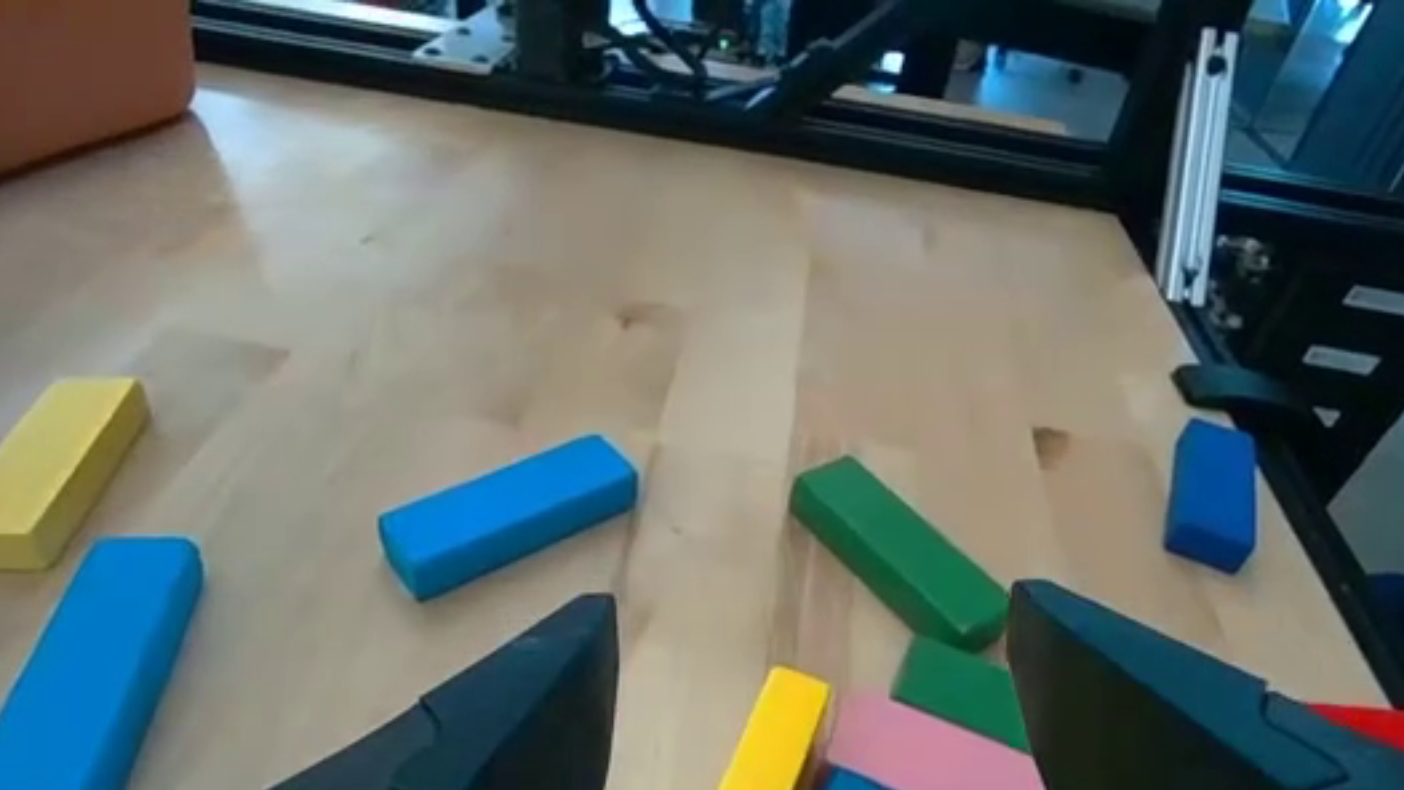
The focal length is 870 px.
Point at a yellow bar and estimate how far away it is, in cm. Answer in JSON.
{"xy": [6, 524], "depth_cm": 22.3}
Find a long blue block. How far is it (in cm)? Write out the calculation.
Pixel: (1210, 503)
Endpoints: (1172, 491), (1252, 501)
Size in the image = √((1252 - 1172)² + (501 - 491)²) = 81 px
Real size ≈ 2.7 cm
Depth = focal length × real size / size in the image = 870 × 2.7 / 81 = 29.0 cm
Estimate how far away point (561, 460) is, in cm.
26.7
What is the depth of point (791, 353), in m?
0.36
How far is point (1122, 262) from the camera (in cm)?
47.2
